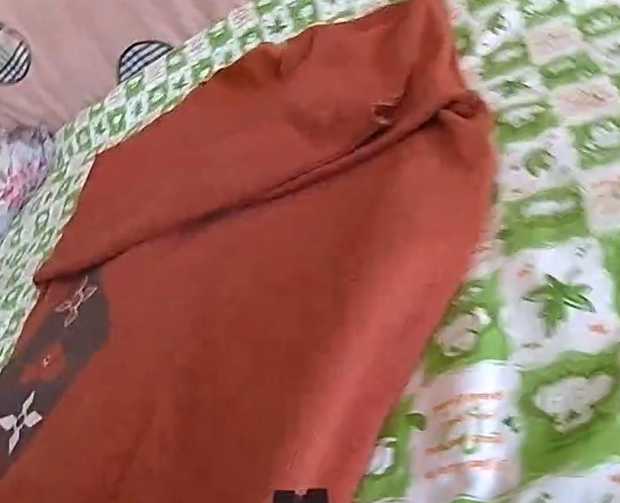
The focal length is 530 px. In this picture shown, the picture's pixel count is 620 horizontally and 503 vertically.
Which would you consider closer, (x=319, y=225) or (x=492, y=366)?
(x=492, y=366)

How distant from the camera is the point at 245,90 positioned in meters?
0.55

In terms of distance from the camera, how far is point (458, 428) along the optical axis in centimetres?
17.1

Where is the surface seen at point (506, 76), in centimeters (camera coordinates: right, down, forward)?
(13.3, -12.7, 34.0)

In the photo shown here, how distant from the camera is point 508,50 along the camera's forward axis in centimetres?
36.0

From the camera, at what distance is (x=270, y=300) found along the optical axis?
0.30 metres

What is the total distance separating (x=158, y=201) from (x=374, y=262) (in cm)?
29.3

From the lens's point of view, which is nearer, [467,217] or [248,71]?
[467,217]

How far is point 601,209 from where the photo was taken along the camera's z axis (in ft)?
0.67

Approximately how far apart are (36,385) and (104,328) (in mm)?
85

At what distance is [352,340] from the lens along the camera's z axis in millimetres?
207

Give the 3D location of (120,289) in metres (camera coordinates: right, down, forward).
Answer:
(-0.158, 0.027, 0.427)

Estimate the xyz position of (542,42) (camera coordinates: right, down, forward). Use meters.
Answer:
(0.164, -0.158, 0.339)

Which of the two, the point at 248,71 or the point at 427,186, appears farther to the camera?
the point at 248,71

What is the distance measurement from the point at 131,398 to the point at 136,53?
1.950 ft

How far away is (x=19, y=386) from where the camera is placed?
1.378 ft

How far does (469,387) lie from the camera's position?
18.0cm

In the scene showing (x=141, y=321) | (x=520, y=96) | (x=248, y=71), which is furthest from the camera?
(x=248, y=71)

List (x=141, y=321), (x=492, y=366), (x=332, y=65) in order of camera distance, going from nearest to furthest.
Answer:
(x=492, y=366) → (x=141, y=321) → (x=332, y=65)

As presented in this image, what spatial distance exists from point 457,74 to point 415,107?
45 mm

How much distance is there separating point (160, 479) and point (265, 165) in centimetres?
25.0

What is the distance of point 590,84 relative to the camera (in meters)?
0.28

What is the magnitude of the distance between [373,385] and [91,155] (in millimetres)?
664
